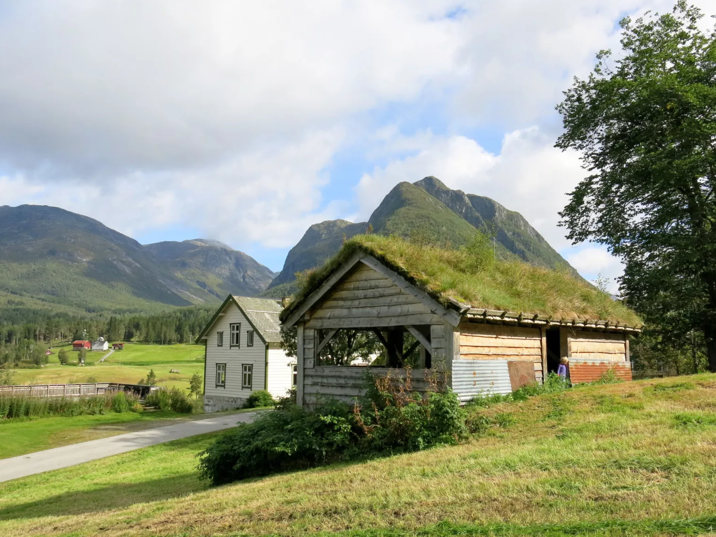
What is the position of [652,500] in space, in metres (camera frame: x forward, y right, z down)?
(5.97, 3.09, 2.43)

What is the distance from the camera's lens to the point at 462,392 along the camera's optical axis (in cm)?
1295

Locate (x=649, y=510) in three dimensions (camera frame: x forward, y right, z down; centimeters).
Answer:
(569, 291, 242)

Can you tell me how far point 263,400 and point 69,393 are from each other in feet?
41.6

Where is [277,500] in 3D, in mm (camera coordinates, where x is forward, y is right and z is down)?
(8560, -1210, 3476)

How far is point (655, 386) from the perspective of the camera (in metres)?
13.4

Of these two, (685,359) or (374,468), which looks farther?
(685,359)

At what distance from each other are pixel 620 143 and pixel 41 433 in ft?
104

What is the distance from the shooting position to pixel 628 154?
27822 mm

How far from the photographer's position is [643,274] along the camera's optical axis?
2607 centimetres

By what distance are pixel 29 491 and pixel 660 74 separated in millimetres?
28895

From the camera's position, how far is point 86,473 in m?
17.4

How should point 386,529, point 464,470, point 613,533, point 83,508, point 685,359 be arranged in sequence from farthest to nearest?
point 685,359 > point 83,508 > point 464,470 > point 386,529 > point 613,533

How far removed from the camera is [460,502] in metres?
6.86

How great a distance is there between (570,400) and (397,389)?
3844 mm

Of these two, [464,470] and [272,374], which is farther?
[272,374]

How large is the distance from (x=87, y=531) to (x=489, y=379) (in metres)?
8.91

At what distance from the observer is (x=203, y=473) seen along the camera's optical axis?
12.6 m

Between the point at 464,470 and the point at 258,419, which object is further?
the point at 258,419

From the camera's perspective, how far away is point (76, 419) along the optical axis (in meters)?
32.1

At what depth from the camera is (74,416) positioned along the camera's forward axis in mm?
33509

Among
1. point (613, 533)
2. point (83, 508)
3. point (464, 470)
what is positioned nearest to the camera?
point (613, 533)

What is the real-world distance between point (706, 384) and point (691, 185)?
627 inches
